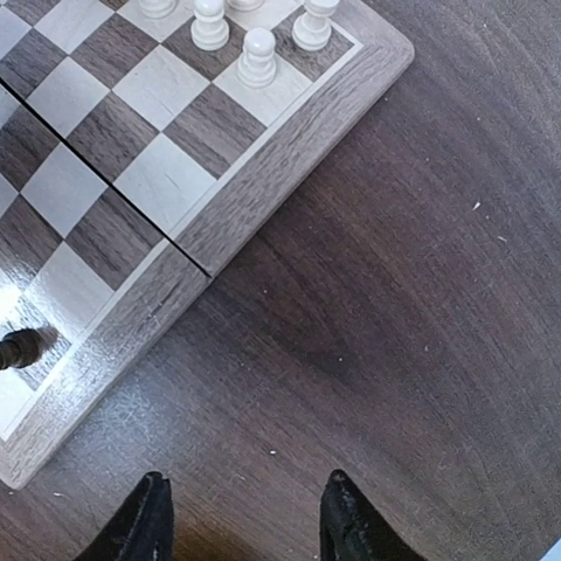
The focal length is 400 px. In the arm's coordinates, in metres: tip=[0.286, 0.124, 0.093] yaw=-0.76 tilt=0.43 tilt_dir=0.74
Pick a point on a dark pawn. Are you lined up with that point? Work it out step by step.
Dark pawn: pixel (19, 350)
Spot straight below the gripper: (239, 400)
Error right in the image ≈ -0.086 m
Error up in the image ≈ 0.030 m
Image right, in the arm's axes = (cos(yaw), sin(yaw)) = (cos(-0.76), sin(-0.76)) = (0.725, -0.689)
Image up, in the arm's axes = (-sin(yaw), cos(yaw)) = (0.689, 0.725)
Move = error right · image right + error up · image up = -0.086 · (0.725, -0.689) + 0.030 · (0.689, 0.725) = (-0.042, 0.081) m
Target = tip + move = (0.286, 0.124) + (-0.042, 0.081) = (0.244, 0.205) m
Distance to move = √((-0.042)² + 0.081²) = 0.091 m
Lined up (within 0.02 m)? 0.091 ≥ 0.02, so no
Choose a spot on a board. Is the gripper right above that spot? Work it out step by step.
Board: pixel (74, 166)
Spot straight below the gripper: (239, 400)
Error right in the image ≈ -0.066 m
Error up in the image ≈ 0.103 m
Image right, in the arm's axes = (cos(yaw), sin(yaw)) = (cos(-0.76), sin(-0.76)) = (0.725, -0.689)
Image up, in the arm's axes = (-sin(yaw), cos(yaw)) = (0.689, 0.725)
Move = error right · image right + error up · image up = -0.066 · (0.725, -0.689) + 0.103 · (0.689, 0.725) = (0.023, 0.120) m
Target = tip + move = (0.286, 0.124) + (0.023, 0.120) = (0.309, 0.244) m
Distance to move = √(0.023² + 0.120²) = 0.122 m
Lined up (within 0.02 m)? 0.122 ≥ 0.02, so no
